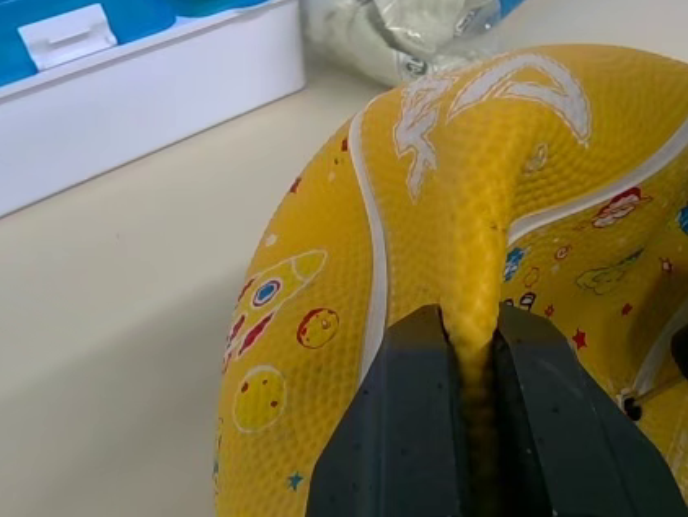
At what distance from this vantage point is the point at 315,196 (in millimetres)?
143

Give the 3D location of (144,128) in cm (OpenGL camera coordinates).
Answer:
(-10.6, 6.9, -35.1)

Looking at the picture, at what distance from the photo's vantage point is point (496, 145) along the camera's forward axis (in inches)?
3.48

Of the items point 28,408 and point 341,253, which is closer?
point 341,253

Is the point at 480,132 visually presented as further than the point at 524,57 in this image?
No

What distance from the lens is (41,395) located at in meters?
0.256

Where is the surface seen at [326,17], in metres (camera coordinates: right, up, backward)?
(-0.009, 0.136, -0.363)

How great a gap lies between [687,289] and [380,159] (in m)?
0.091

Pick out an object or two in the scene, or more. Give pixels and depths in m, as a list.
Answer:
- ball (564,178): 0.112 m

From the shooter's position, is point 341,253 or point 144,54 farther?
point 144,54

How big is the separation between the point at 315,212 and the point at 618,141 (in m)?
0.064

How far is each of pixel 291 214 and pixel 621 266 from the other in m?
0.078

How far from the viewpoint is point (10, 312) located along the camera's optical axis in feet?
0.957

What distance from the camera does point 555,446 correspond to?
6.2cm

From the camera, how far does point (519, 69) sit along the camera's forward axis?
0.364 feet

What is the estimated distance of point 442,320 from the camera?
8.4 centimetres

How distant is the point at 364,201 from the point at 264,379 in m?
0.039

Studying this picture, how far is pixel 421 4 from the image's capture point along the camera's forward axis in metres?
0.349
